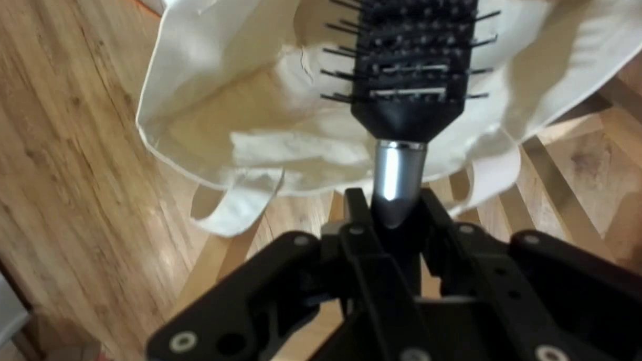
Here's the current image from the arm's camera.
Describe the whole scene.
A black robotic gripper holds a black hairbrush with a silver band by its handle. Below it is an open cream-coloured container or bag with strap-like handles, resting near wooden slats. The floor around it has a brown wood-grain look.
distance camera the point at 164,100
About 12.2 inches.
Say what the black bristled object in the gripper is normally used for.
Brushing hair
quick q: the point at 449,86 under 3 inches from the cam? Return a boolean.
False
For this image, is the camera closer to the point at 142,69 or not, when compared with the hair brush at 413,52? Return a boolean.
False
What depth does the camera see the point at 2,347 at?
About 68.2 inches.
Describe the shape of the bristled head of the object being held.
It is a roughly rectangular paddle that tapers toward the handle.
